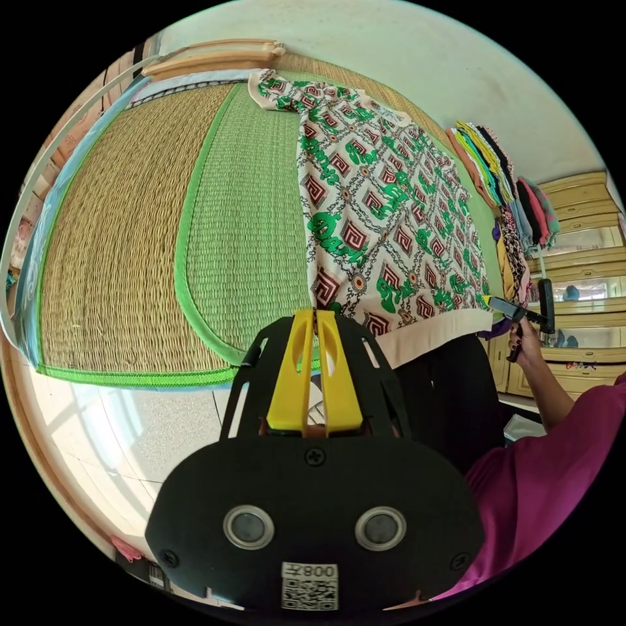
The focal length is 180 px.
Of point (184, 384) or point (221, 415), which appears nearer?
point (184, 384)

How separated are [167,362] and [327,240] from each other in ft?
0.894

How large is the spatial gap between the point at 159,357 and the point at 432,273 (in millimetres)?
508

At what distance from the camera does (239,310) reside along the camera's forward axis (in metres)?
0.209

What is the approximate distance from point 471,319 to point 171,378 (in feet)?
2.141

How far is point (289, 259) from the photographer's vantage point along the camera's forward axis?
23.7 cm

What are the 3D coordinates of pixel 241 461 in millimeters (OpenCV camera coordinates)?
(-23, 44, 44)

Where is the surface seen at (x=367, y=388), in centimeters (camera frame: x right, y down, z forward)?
(2.2, 3.0, 7.4)

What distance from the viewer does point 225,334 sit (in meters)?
0.199

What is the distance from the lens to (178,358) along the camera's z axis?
0.183 meters

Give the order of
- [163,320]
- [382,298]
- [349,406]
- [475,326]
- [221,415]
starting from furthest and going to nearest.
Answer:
[221,415] → [475,326] → [382,298] → [163,320] → [349,406]

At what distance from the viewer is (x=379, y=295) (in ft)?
0.945

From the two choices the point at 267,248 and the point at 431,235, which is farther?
the point at 431,235

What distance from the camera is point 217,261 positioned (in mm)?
200

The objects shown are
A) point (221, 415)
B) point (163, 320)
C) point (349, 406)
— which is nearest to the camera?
point (349, 406)

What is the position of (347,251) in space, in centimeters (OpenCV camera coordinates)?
(4.8, -10.5, 26.7)

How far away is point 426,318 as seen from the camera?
0.324 meters

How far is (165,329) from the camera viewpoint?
179mm

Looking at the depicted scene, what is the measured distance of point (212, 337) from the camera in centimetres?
19.3

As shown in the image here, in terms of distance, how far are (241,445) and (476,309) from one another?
62.7 centimetres

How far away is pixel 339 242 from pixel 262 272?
0.409 feet

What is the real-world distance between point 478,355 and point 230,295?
604mm

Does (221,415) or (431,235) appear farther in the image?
(221,415)
